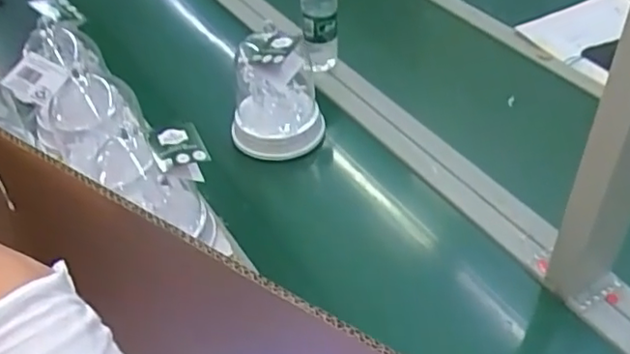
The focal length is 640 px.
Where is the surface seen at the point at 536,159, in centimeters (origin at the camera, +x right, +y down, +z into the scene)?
(50.0, -4.0, 143.9)

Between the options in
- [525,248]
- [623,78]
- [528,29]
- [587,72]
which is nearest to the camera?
[623,78]

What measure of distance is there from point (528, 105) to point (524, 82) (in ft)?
0.21

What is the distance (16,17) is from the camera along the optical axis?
121.7 centimetres

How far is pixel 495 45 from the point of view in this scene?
1.33 meters

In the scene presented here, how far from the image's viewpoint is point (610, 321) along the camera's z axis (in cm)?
79.2

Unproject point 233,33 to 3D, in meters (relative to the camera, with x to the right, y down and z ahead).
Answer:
(-0.178, -0.312, 1.387)

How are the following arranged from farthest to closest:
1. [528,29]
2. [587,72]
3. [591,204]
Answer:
[528,29], [587,72], [591,204]

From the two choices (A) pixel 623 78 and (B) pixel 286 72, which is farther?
(B) pixel 286 72

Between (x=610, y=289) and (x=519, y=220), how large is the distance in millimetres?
163

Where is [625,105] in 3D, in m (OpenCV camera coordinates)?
(0.307, -0.070, 0.631)

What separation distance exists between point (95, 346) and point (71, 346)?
13mm

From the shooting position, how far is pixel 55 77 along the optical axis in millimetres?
906

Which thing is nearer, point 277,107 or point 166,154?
point 166,154

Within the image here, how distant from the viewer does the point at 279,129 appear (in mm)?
1033

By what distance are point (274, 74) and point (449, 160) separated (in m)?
0.30

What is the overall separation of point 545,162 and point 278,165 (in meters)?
0.68

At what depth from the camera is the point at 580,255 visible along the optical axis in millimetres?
776

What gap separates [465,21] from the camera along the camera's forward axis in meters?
1.37

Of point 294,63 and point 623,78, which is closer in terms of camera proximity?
point 623,78

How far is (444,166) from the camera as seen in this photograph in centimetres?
98.8

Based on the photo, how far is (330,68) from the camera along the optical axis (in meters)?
1.21
